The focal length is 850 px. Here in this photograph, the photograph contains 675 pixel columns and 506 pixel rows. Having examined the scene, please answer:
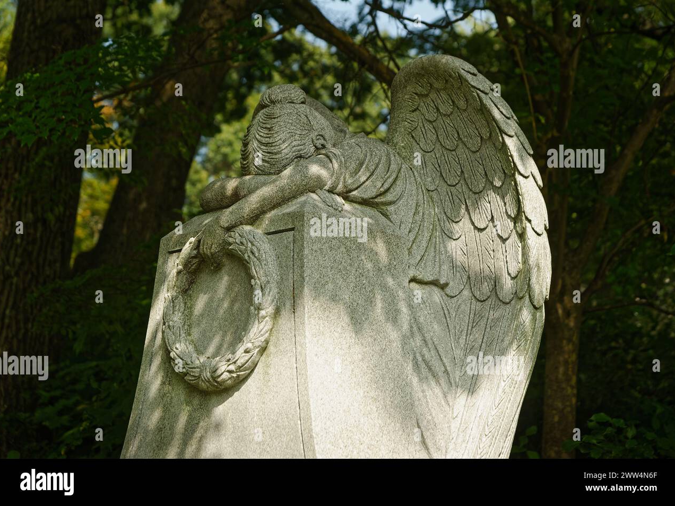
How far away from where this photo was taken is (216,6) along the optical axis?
28.9 ft

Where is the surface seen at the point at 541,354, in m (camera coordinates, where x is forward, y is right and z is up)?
(9.01, 2.17, -1.07)

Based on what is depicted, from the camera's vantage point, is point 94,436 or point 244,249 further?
point 94,436

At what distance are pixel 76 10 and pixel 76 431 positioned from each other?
3.76 metres

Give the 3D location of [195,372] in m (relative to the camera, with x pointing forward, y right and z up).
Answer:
(4.29, -0.72, -0.60)

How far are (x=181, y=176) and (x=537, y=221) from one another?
5575 mm

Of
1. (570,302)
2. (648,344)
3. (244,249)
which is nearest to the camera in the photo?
(244,249)

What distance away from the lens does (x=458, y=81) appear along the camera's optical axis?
4675 mm

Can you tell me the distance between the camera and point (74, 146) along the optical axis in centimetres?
732

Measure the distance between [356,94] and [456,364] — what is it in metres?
4.87

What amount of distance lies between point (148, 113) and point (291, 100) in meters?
3.51

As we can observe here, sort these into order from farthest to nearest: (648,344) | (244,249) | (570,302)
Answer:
(648,344) > (570,302) > (244,249)

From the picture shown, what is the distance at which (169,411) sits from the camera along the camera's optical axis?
446cm

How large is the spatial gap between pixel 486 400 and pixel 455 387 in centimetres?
23

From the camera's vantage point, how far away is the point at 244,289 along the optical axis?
14.4 feet

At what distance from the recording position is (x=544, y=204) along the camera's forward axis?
4.83m

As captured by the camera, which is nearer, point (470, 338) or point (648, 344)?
point (470, 338)

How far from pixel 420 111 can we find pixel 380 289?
120cm

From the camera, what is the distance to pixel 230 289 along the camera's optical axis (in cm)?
447

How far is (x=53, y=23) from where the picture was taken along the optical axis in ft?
25.1

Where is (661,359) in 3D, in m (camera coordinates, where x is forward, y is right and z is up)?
(8.48, 3.25, -1.07)

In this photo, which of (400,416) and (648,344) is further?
(648,344)

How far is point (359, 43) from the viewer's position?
28.6 ft
